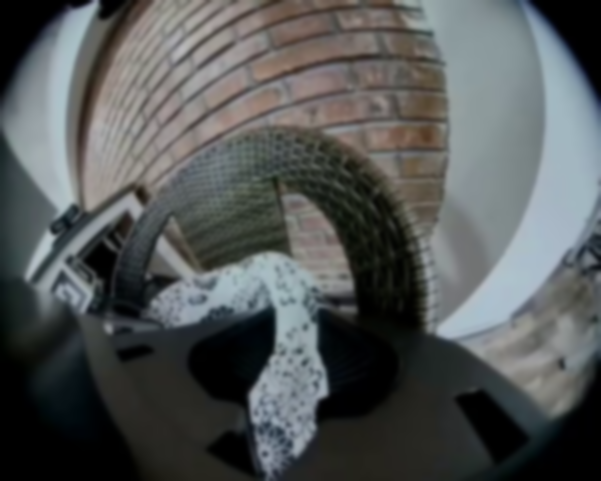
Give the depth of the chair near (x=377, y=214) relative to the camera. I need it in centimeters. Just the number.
9.7
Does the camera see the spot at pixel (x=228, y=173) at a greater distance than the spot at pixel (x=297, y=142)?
Yes
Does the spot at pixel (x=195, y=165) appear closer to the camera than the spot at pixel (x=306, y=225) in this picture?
Yes
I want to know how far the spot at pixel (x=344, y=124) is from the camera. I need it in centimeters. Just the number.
21.9
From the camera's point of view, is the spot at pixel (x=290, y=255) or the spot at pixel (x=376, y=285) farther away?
spot at pixel (x=290, y=255)
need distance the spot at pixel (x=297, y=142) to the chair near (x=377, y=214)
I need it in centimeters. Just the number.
13.6
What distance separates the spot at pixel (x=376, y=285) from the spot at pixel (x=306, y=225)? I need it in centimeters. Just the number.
29.8
